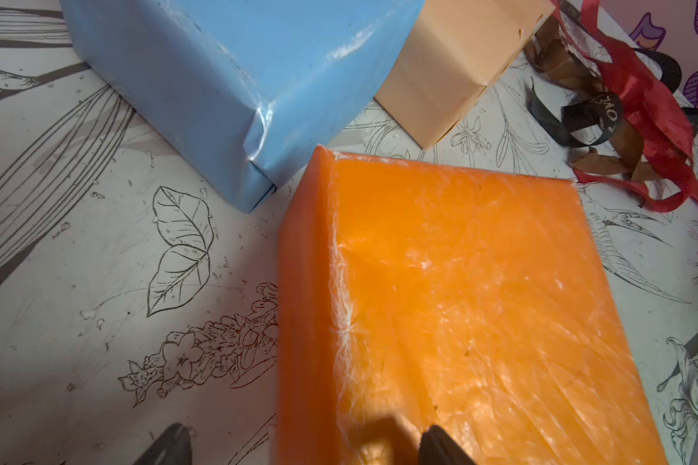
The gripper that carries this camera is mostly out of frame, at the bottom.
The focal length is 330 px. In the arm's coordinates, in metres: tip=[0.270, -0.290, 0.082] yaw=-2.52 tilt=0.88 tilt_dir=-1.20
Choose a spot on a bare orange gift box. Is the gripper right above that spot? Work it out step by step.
Bare orange gift box: at (464, 326)
Going straight down, the gripper lands at: (264, 425)
Offset right in the picture: about 0.057 m
Offset up in the picture: about 0.033 m
Picture right, in the arm's axes = (cos(yaw), sin(yaw)) = (cos(-2.52), sin(-2.52)) = (-0.813, -0.582)
Picture up, in the arm's axes = (-sin(yaw), cos(yaw)) = (0.582, -0.813)
Move = offset right * picture right + offset up * picture up = 0.057 * (-0.813, -0.582) + 0.033 * (0.582, -0.813) = (-0.027, -0.060) m
Goal = tip + move = (0.270, -0.290) + (-0.027, -0.060) = (0.243, -0.350) m
Distance to move = sqrt((-0.027)^2 + (-0.060)^2) = 0.066 m
Lined up (within 0.02 m)? 0.066 >= 0.02, so no
